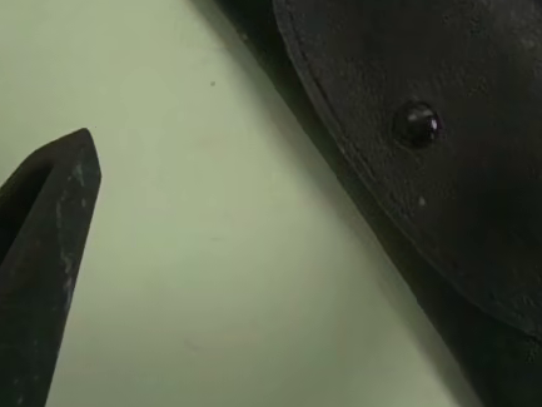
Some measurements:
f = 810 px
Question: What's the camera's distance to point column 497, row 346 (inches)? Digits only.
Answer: 6.7

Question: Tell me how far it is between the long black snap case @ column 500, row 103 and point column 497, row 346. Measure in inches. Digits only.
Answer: 2.0

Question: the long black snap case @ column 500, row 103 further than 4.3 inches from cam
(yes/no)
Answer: yes

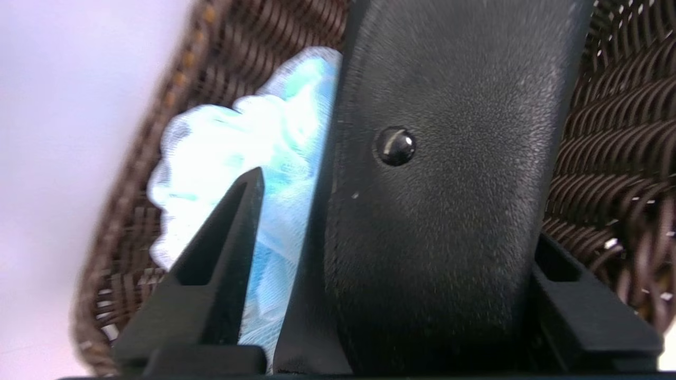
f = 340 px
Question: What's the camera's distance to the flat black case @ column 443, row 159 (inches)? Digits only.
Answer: 2.5

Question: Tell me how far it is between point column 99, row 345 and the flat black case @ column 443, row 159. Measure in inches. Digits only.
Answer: 7.4

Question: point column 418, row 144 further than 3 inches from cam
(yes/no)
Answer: no

